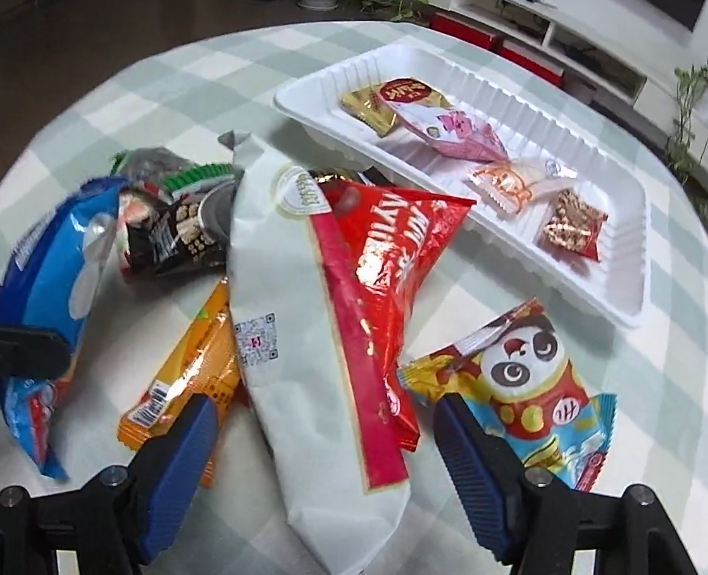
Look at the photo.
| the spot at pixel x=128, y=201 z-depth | 18.5 cm |
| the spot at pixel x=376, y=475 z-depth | 10.1 cm |
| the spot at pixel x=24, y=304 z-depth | 9.4 cm |
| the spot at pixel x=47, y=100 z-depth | 116.0 cm |
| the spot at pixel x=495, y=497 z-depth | 7.0 cm |
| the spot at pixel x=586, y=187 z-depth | 28.9 cm |
